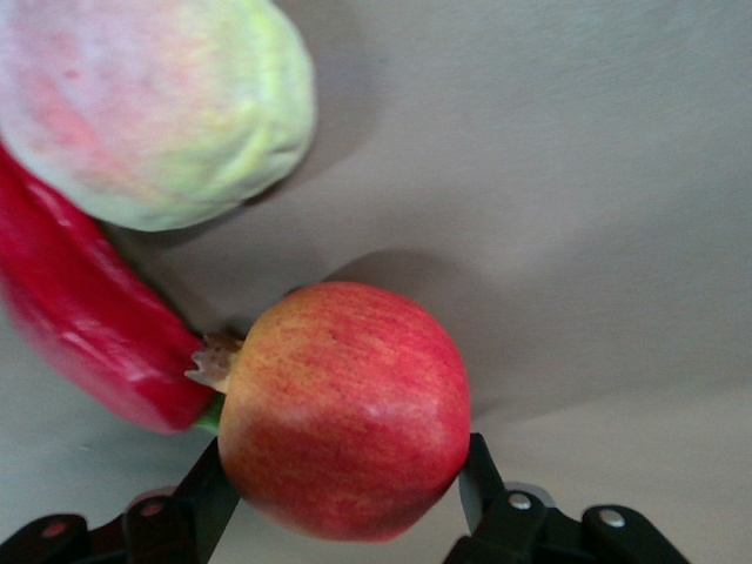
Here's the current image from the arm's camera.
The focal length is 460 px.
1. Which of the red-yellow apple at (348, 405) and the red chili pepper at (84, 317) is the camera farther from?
Probably the red chili pepper.
